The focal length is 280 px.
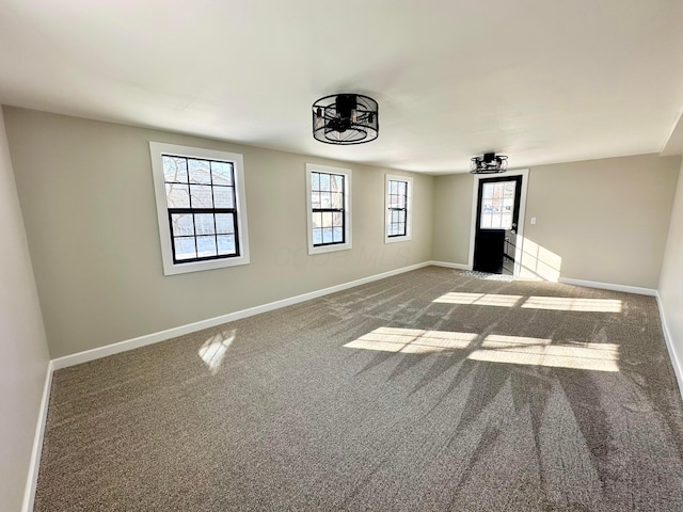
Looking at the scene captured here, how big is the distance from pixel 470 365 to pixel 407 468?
1.30 m

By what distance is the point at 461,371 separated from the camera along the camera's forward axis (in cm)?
244

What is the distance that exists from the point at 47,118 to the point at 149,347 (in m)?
2.24

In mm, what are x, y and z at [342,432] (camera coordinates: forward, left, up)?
(1795, -3, -1115)

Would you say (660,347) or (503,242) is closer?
(660,347)

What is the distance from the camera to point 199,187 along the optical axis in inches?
132

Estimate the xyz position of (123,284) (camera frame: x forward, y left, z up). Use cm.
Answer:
(287, 220, -29)

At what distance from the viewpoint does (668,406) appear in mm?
1973

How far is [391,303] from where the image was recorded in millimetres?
4305

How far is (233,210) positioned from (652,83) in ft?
12.9

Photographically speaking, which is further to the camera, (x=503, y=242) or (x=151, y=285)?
(x=503, y=242)

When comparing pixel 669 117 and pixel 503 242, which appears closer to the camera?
pixel 669 117

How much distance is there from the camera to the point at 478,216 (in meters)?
6.25

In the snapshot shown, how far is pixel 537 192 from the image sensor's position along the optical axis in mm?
5387

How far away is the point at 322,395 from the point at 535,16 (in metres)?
2.54

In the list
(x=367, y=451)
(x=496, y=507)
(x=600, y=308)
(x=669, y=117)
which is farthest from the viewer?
(x=600, y=308)

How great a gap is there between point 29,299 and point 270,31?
2557 mm

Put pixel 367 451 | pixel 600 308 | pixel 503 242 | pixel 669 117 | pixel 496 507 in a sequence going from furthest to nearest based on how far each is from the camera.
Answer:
pixel 503 242 > pixel 600 308 > pixel 669 117 > pixel 367 451 > pixel 496 507

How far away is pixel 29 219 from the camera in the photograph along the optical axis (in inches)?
93.8

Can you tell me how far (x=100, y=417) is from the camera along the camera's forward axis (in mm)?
1966

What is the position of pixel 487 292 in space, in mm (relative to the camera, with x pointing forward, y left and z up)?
(4781, -2450, -619)

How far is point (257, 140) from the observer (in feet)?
11.1

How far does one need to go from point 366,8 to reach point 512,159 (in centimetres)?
454
